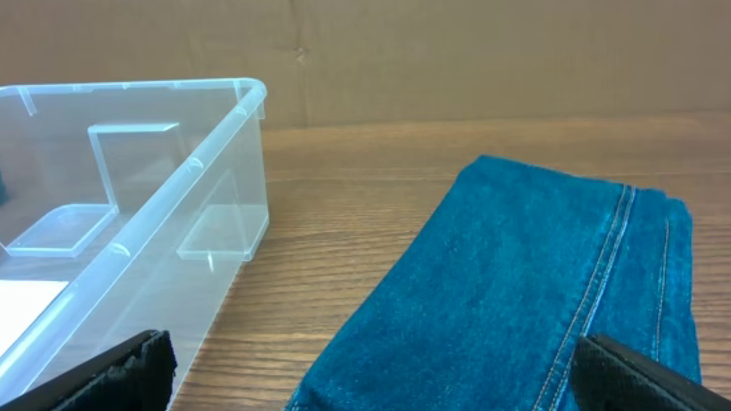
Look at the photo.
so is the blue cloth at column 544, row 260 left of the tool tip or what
no

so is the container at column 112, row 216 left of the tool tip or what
yes

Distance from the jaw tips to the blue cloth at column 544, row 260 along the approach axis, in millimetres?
178 mm

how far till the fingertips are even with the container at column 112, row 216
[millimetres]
323 mm

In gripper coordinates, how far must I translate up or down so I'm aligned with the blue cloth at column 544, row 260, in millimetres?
down 90 mm

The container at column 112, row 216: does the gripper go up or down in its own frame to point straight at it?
down

